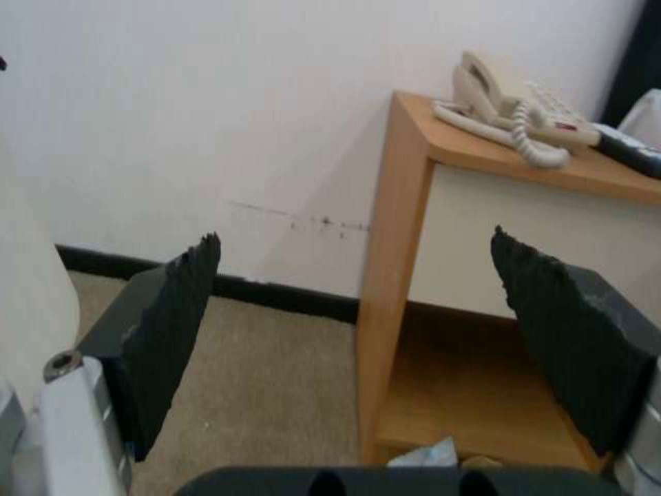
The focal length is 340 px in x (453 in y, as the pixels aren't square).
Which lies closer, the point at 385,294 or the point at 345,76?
the point at 385,294

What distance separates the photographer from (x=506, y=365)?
2.392 ft

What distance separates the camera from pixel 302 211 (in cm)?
77.3

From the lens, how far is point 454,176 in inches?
15.25

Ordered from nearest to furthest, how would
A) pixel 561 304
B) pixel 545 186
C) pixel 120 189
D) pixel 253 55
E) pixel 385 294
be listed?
1. pixel 561 304
2. pixel 545 186
3. pixel 385 294
4. pixel 253 55
5. pixel 120 189

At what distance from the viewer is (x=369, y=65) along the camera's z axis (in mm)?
652

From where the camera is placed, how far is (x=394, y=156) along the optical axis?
57.9 cm

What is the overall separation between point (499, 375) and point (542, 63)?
476 mm

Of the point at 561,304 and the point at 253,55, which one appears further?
the point at 253,55

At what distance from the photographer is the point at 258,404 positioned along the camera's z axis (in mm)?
661

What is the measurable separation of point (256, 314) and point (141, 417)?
77.8cm

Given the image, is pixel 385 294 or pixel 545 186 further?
pixel 385 294

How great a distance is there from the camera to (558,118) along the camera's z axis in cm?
44.8

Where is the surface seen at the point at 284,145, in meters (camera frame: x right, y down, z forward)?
(-0.101, -0.166, 0.718)

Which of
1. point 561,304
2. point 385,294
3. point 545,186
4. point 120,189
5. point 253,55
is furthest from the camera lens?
point 120,189

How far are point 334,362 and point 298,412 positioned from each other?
139mm

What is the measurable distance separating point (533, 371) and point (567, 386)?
2.485 feet

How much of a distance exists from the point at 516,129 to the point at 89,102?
79.1 cm

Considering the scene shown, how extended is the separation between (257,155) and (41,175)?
1.651ft

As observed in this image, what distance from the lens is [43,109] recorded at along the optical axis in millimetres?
703

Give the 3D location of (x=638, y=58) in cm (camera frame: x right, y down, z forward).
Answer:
(55.5, -25.9, 60.5)

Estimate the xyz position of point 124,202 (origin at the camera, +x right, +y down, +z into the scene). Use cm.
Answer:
(-48.2, -8.2, 77.9)

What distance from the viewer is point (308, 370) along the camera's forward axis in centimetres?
74.2
